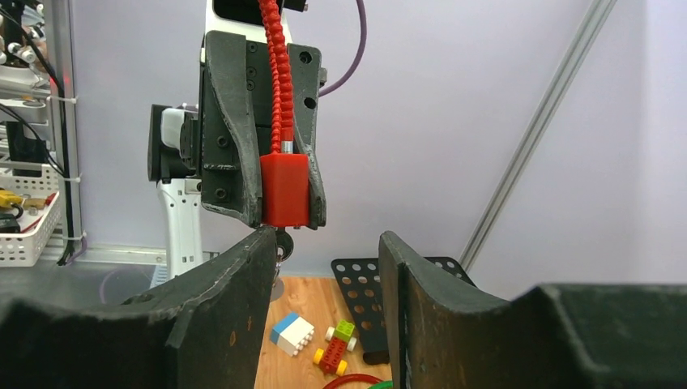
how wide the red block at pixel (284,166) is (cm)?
1.9 centimetres
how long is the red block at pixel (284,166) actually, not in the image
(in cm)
3.0 centimetres
